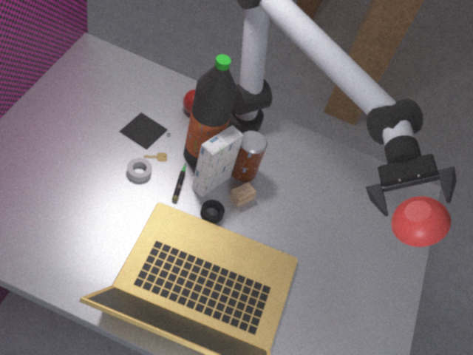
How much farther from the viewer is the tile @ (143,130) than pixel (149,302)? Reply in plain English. Around 275 mm deeper.
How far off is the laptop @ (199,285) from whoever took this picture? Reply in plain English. Depth: 1118 mm.
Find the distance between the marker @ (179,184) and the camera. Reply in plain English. About 1256 mm.
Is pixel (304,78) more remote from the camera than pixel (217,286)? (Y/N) Y
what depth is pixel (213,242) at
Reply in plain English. I'd say 1186 mm.
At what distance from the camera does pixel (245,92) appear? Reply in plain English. Somewhere near 1313 mm.
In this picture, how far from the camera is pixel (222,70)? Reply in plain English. The depth is 1096 mm.
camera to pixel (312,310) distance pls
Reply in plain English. Pixel (312,310) sits about 1149 mm away.
